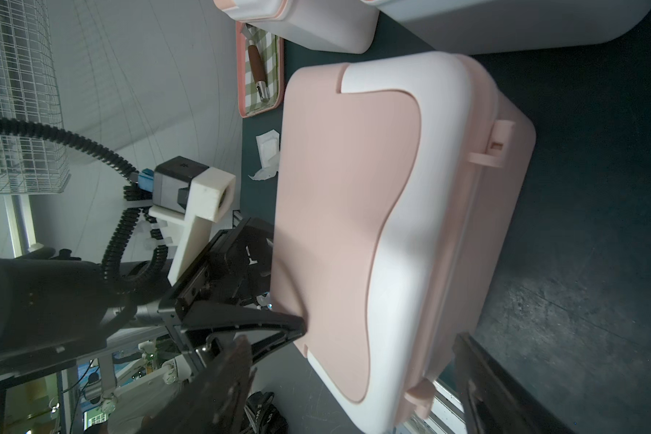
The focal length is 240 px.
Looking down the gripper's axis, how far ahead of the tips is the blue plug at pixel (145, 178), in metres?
0.113 m

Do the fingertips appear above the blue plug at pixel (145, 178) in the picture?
No

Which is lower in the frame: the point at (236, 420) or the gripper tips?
The point at (236, 420)

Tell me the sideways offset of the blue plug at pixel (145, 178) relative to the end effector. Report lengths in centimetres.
Left: 15.4 cm

